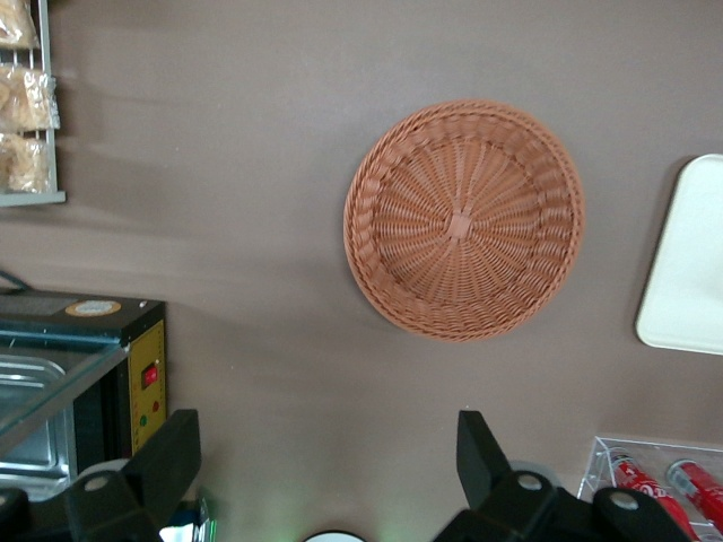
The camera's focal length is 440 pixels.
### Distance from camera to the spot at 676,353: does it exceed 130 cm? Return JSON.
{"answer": false}

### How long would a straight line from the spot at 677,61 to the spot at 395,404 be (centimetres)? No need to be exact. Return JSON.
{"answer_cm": 58}

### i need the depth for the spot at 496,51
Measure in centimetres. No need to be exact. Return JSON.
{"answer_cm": 54}

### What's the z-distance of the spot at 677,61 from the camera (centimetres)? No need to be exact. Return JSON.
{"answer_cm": 54}

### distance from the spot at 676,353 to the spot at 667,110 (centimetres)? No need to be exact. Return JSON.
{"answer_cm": 34}

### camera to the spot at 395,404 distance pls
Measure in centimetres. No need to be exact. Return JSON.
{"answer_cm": 65}

